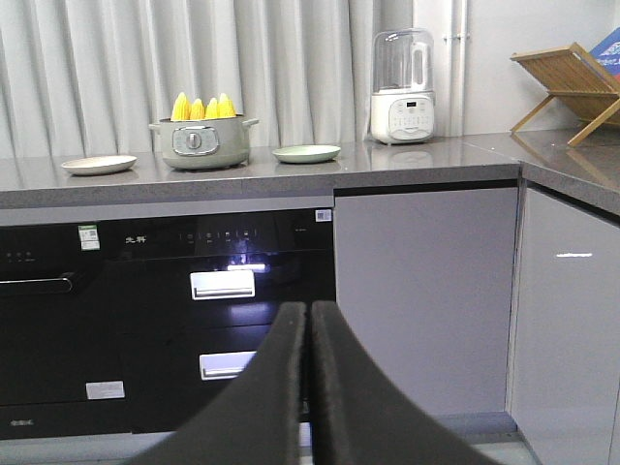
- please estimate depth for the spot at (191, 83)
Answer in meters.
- 1.68 m.
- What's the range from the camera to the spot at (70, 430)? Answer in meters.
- 1.35 m.
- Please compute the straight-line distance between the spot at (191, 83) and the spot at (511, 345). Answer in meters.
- 1.30 m.
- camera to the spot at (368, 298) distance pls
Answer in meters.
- 1.26 m.
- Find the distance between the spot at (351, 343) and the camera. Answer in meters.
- 0.10 m.
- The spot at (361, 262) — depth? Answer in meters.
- 1.23 m.
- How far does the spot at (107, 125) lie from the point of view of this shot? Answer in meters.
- 1.74 m.
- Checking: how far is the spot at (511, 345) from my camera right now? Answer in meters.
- 1.31 m.
